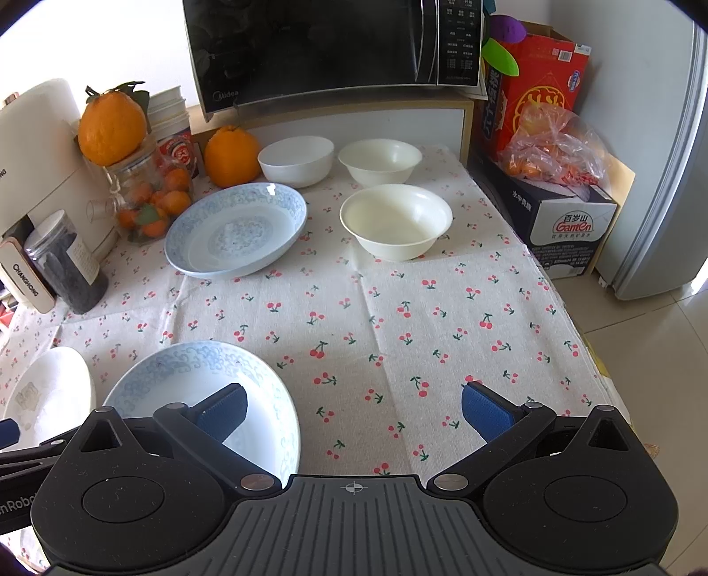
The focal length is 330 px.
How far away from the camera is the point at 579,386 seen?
0.764ft

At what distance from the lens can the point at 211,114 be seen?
44.2 cm

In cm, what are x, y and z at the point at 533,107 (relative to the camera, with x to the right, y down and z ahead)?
(38.7, -42.7, 54.4)

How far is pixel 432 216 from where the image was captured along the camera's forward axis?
0.350m

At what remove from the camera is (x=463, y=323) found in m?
0.286

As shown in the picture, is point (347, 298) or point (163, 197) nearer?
point (347, 298)

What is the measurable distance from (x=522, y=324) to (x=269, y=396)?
0.749 feet

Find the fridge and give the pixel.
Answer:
(663, 177)

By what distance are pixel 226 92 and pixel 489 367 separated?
496 millimetres

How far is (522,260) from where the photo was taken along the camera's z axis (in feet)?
1.080

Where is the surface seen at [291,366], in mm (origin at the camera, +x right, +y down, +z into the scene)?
(-52, 50, 266)

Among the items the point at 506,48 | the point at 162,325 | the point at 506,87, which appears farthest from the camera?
the point at 506,87

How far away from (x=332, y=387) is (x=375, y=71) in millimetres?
452

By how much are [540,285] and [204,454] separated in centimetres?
33.5

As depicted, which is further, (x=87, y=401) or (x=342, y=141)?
(x=342, y=141)

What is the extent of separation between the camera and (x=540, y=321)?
0.279 m

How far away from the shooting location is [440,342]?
274 mm

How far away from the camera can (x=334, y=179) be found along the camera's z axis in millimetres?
462
